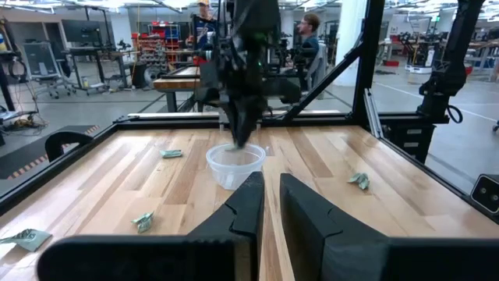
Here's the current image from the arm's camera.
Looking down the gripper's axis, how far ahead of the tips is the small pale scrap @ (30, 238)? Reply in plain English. The along-axis distance from the fingertips to the small pale scrap @ (30, 238) works out to 166 mm.
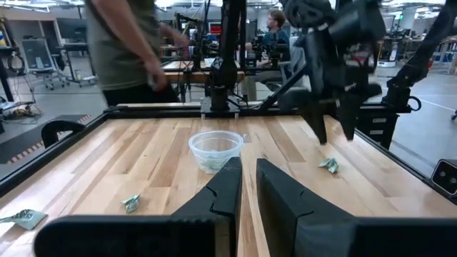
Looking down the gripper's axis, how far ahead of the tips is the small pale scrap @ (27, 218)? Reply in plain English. The along-axis distance from the fingertips to the small pale scrap @ (27, 218) works out to 166 mm.
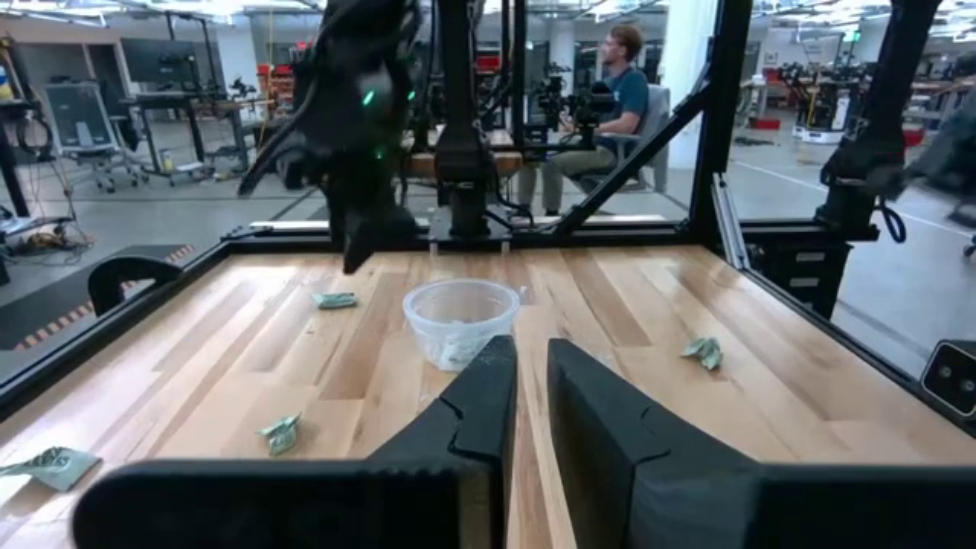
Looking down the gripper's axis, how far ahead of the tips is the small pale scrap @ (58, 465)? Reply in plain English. The along-axis distance from the fingertips to the small pale scrap @ (58, 465) works out to 166 mm.
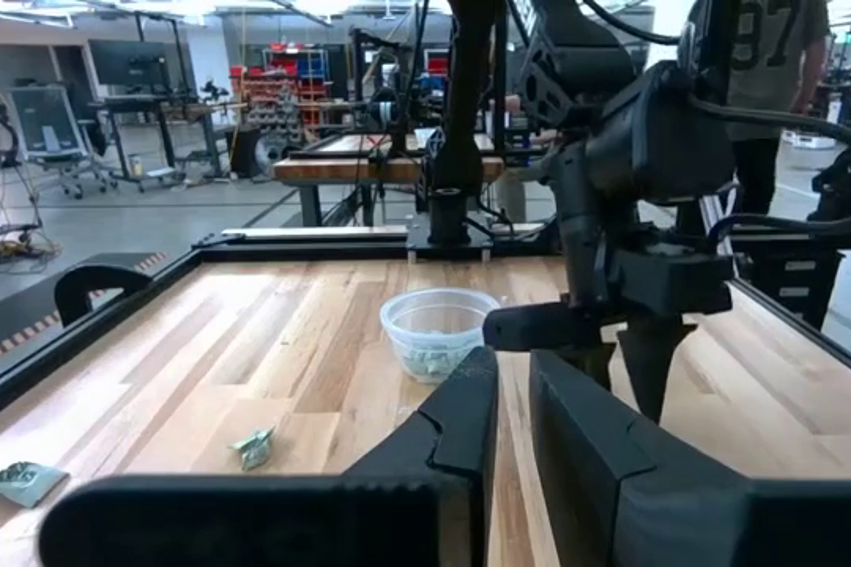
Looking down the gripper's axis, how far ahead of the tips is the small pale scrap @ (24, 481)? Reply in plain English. The along-axis distance from the fingertips to the small pale scrap @ (24, 481) works out to 165 mm.
